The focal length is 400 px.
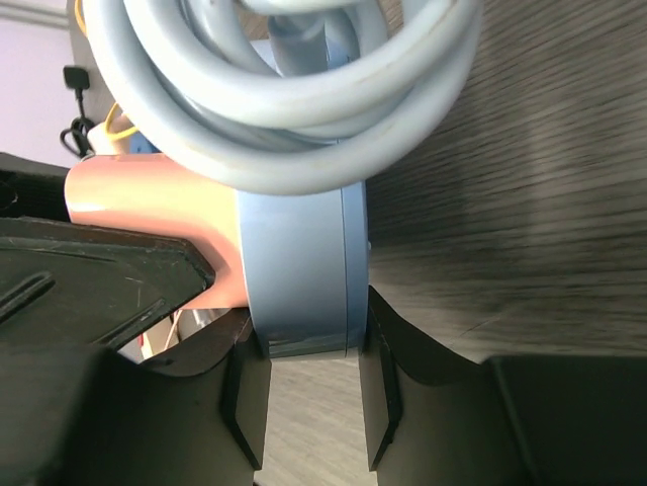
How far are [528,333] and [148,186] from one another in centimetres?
11.6

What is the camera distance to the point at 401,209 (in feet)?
0.51

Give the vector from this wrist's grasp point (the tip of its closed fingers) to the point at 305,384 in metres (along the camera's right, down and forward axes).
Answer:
(-0.008, 0.064, 0.078)

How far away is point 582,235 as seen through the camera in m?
0.10

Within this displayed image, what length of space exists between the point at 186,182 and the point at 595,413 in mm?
89

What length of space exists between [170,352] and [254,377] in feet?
0.08

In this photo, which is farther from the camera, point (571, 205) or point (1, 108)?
point (1, 108)

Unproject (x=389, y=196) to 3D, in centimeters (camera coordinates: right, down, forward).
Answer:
(2.6, -1.8, 15.8)

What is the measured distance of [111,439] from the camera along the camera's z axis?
39mm

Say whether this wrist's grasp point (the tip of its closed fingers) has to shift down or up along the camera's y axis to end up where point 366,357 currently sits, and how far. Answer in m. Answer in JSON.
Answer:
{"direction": "down", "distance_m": 0.018}

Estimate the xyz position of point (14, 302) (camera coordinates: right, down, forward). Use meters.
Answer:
(-0.072, 0.014, 0.091)

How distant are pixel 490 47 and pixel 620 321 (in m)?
0.09

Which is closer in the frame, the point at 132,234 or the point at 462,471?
the point at 462,471

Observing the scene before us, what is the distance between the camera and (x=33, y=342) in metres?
0.10

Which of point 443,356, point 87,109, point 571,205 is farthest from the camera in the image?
point 87,109

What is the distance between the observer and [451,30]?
58 millimetres

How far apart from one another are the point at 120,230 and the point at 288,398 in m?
0.18

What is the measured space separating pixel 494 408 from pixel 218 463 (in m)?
0.05

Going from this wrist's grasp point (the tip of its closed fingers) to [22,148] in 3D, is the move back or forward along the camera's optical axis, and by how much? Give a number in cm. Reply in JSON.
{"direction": "forward", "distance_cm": 58.6}

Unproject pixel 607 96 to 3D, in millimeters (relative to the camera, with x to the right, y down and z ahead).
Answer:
(70, -36, 97)

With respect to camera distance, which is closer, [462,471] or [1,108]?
[462,471]

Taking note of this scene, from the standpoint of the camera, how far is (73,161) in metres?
0.78

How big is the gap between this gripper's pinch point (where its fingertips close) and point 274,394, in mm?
142

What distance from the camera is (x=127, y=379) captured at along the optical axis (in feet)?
0.14

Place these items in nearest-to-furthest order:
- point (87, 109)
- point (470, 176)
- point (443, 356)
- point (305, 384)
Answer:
1. point (443, 356)
2. point (470, 176)
3. point (305, 384)
4. point (87, 109)

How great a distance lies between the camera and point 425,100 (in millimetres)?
63

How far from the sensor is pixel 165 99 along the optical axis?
63 mm
